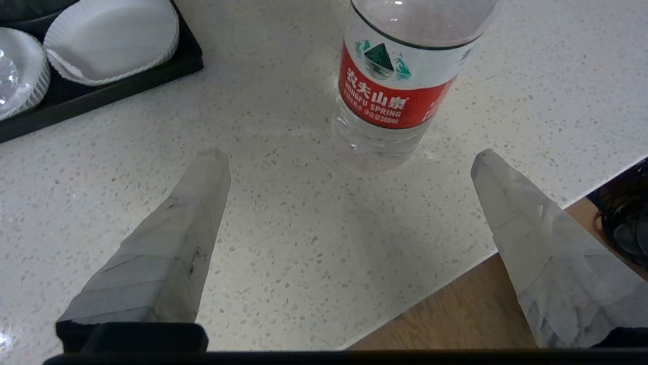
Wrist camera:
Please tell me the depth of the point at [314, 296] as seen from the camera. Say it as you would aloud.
nineteen centimetres
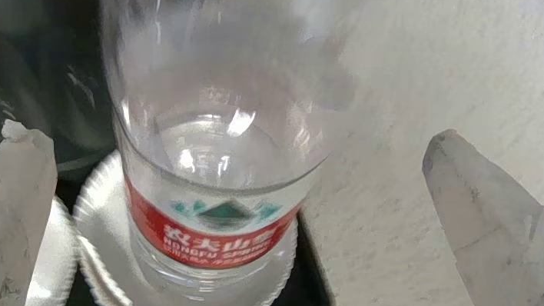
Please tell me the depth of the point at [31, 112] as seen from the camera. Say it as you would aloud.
nineteen centimetres
